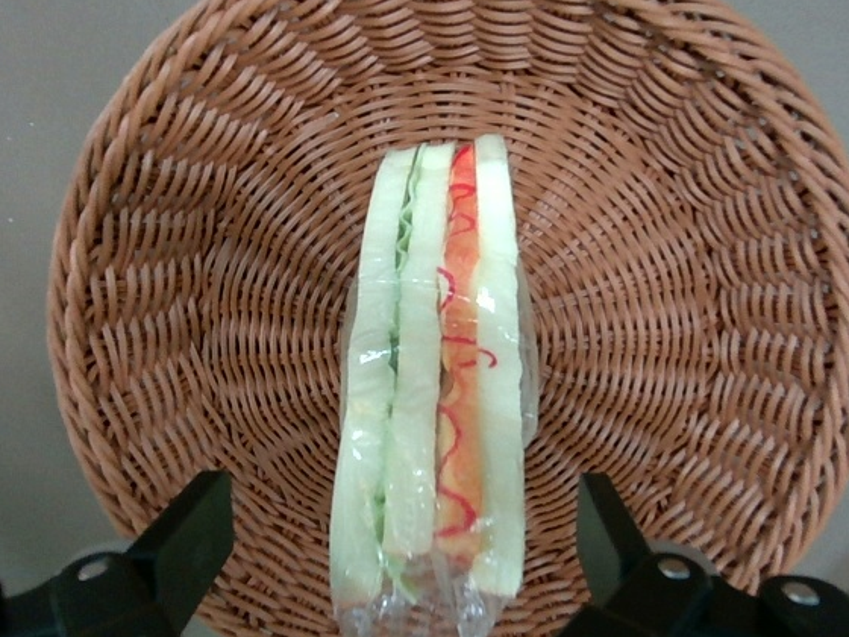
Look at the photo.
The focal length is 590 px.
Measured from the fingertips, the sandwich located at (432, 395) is 2.6cm away.
